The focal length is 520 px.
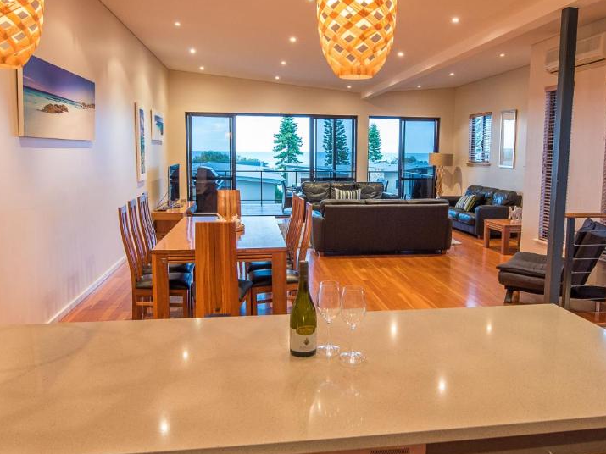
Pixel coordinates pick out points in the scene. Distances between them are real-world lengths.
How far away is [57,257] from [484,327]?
392 centimetres

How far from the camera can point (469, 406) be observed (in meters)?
1.15

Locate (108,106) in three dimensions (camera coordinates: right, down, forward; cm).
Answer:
(-218, -136, 599)

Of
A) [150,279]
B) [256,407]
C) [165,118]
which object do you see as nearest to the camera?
[256,407]

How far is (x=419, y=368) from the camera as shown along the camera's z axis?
1.35 metres

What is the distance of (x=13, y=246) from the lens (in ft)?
12.4

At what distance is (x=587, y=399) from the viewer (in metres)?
1.17

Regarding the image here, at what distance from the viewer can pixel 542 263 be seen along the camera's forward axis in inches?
199

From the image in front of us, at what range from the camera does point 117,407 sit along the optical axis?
1.17 metres

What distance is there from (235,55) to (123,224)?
5.59 metres

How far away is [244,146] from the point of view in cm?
1150

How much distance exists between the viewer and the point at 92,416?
1135 millimetres

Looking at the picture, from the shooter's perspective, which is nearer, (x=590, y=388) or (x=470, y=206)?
(x=590, y=388)

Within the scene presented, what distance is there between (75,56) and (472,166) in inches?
317

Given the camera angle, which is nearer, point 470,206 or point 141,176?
point 141,176

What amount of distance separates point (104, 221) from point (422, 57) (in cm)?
500

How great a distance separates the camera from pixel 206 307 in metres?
2.78

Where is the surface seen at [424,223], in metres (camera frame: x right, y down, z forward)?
(1.65, -0.05, 7.01)

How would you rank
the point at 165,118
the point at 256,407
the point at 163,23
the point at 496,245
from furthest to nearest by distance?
the point at 165,118, the point at 496,245, the point at 163,23, the point at 256,407

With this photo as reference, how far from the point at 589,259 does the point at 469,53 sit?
315cm

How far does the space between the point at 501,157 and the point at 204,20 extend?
5.71 meters

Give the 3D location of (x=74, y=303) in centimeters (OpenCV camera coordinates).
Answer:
(-211, 71, 497)

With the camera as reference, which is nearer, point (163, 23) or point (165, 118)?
point (163, 23)
